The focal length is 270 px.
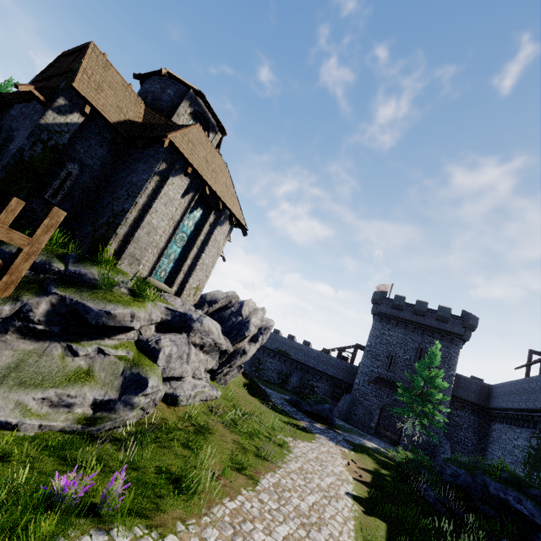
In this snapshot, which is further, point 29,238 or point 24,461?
point 29,238

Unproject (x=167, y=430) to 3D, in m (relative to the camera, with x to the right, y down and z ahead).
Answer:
(-3.27, 5.09, 8.60)

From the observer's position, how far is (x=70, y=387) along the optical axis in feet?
23.3

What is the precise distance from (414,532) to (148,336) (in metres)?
12.7

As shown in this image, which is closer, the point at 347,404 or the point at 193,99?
the point at 193,99

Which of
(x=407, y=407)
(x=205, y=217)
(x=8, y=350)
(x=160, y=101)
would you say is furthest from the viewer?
(x=407, y=407)

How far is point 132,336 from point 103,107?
9947 mm

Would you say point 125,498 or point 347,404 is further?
point 347,404

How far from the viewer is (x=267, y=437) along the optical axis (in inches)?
493

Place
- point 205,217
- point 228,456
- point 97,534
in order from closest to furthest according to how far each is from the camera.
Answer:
point 97,534
point 228,456
point 205,217

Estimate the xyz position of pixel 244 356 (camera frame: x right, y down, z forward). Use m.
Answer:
(-1.51, 5.02, 15.83)

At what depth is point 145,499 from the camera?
577 centimetres

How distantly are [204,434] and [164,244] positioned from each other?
8090mm

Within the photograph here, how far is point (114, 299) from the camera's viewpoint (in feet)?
27.2

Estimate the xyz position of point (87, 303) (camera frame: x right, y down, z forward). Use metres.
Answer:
(-5.22, 0.95, 7.71)

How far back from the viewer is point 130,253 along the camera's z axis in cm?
1107

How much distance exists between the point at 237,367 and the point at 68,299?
1069cm

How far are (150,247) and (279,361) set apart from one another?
114 ft

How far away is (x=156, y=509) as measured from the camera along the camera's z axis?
563 cm

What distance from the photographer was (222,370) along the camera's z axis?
597 inches

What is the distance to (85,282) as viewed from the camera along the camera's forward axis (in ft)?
27.3

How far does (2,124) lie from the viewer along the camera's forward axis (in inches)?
443

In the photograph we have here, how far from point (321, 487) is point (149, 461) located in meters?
6.99
